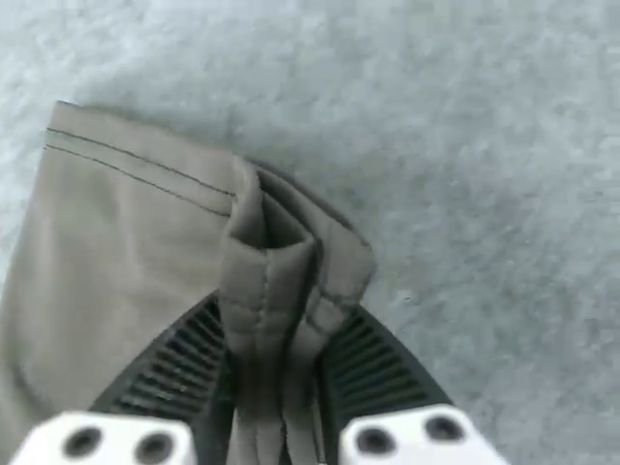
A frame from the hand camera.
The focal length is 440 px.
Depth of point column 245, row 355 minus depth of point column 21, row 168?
-8.4 cm

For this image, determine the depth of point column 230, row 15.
17.7 cm

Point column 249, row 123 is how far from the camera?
17.8 cm

